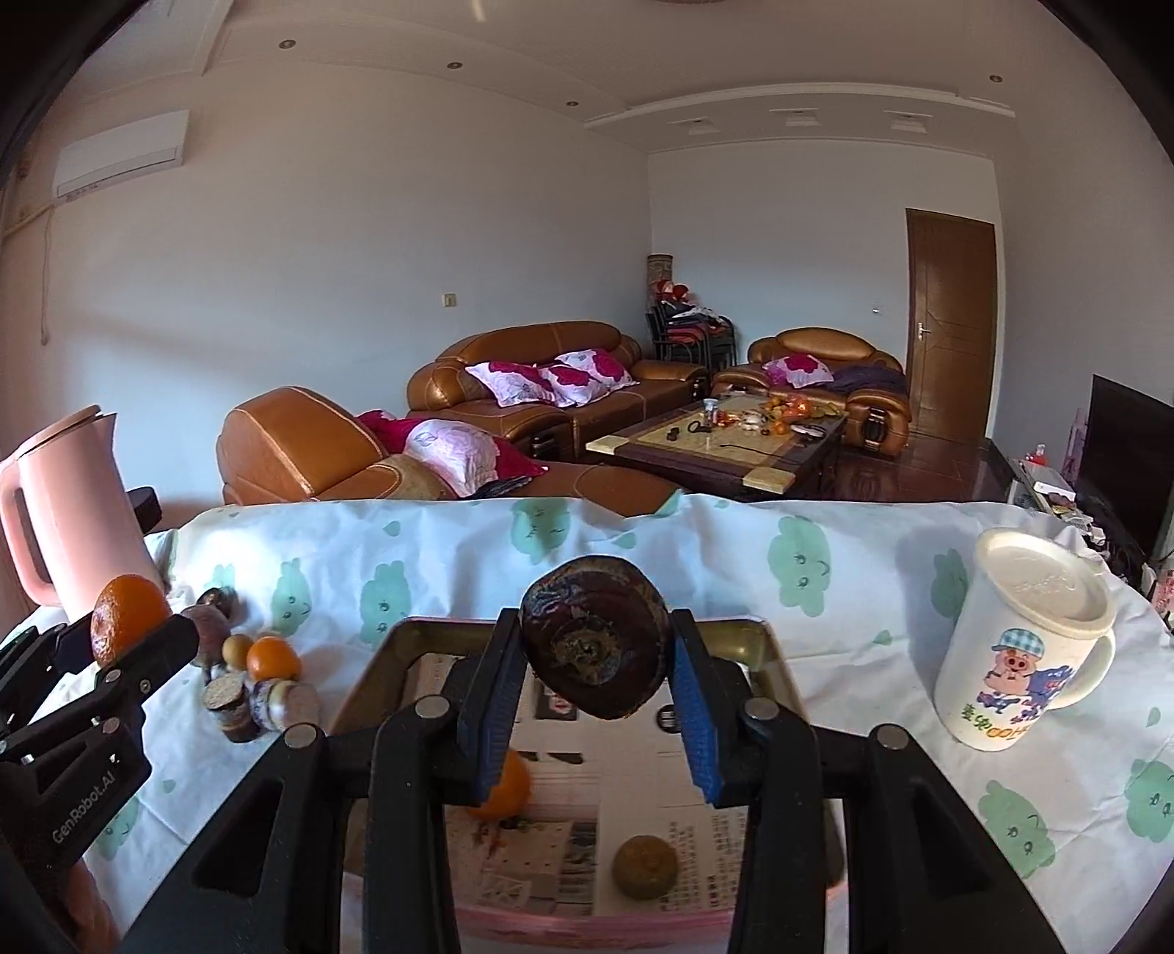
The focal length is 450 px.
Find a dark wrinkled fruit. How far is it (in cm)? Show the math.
Position in the image: (596, 646)
Opposite edges: (542, 577), (656, 691)
Apparent size = √((656 - 542)² + (691 - 577)²) = 161 px
Real size ≈ 4.0 cm
Depth = focal length · real size / apparent size = 450 · 4.0 / 161 = 11.2 cm
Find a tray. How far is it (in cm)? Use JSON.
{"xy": [771, 654], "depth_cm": 20.0}
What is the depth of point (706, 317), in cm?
379.8
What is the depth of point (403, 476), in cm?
110.6
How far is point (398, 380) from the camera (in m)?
2.474
